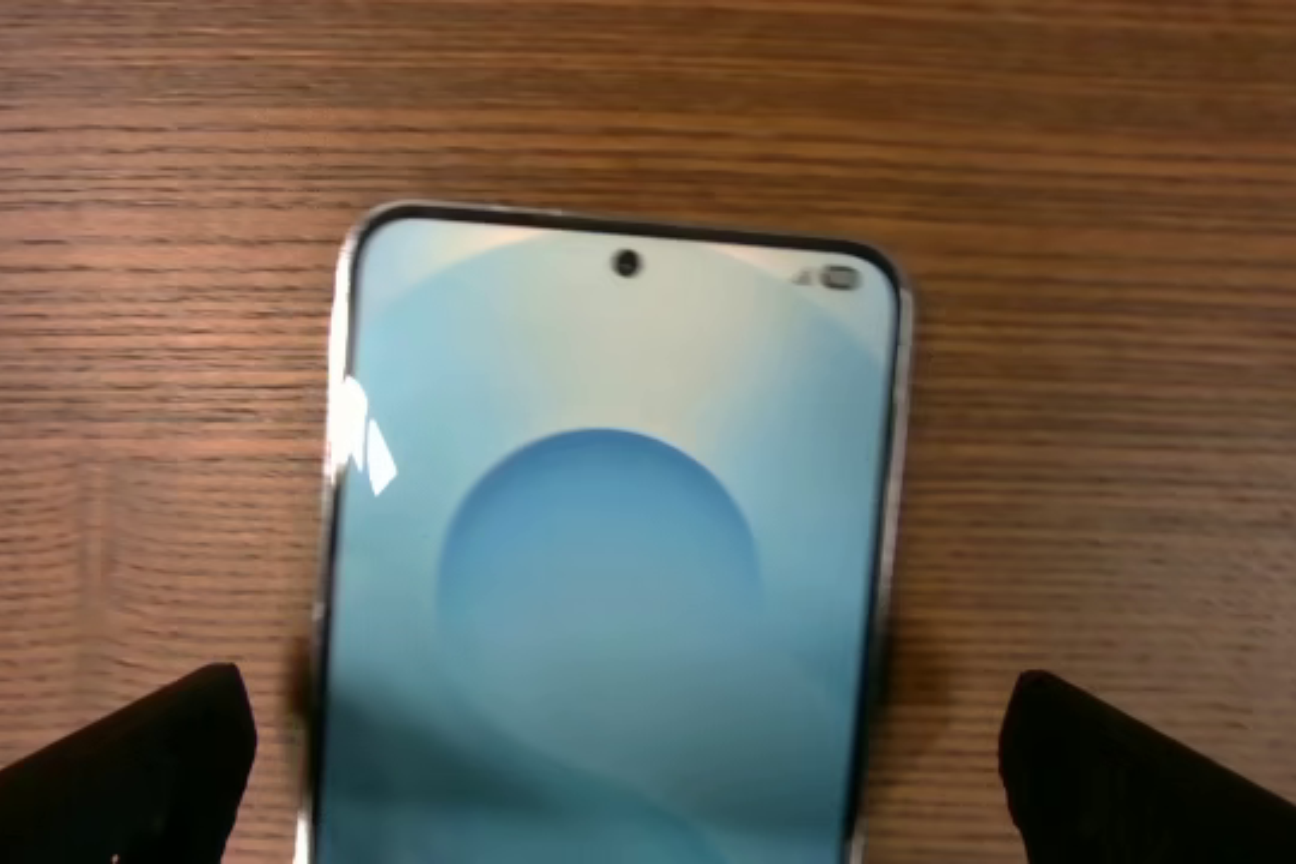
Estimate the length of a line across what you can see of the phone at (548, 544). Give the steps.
Real size ≈ 7.6 cm
Endpoints: (325, 530), (883, 566)
Size in the image = √((883 - 325)² + (566 - 530)²) = 559 px
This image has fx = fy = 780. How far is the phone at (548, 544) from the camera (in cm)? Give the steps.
Distance from the camera = focal length · real size / size in the image = 780 · 7.6 / 559 = 10.6 cm
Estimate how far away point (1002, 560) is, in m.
0.106
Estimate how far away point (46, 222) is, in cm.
10.5
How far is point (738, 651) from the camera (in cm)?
10.5
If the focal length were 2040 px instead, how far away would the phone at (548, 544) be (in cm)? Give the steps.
Distance from the camera = focal length · real size / size in the image = 2040 · 7.6 / 559 = 27.7 cm
